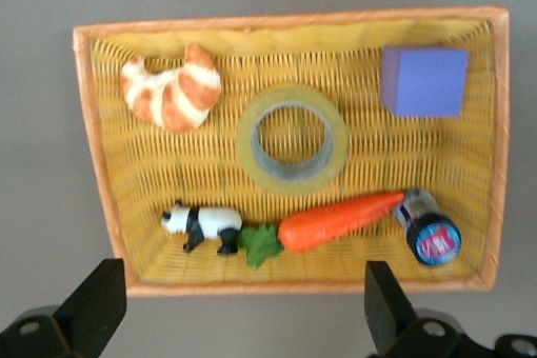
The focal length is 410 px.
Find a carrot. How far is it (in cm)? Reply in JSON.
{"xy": [341, 222], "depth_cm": 44.1}
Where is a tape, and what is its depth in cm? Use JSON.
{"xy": [291, 138], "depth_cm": 45.1}
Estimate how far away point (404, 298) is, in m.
0.12
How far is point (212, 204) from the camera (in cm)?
47.3
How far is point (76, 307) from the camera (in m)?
0.12
